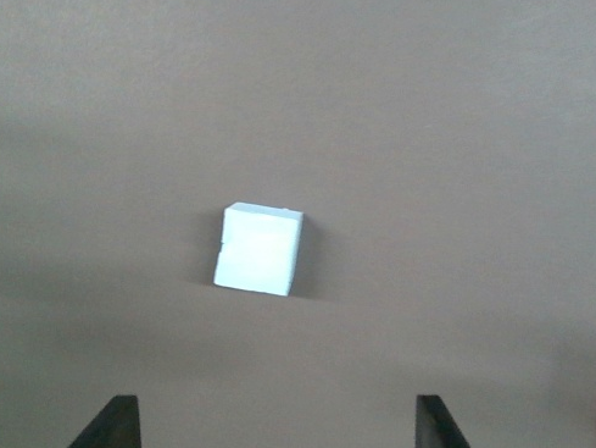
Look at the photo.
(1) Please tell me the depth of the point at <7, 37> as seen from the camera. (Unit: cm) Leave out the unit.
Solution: 40.3
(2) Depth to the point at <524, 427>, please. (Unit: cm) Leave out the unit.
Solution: 44.6
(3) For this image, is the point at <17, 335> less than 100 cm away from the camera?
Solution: Yes.
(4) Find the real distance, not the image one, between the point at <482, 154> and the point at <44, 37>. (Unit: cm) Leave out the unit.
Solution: 38.6
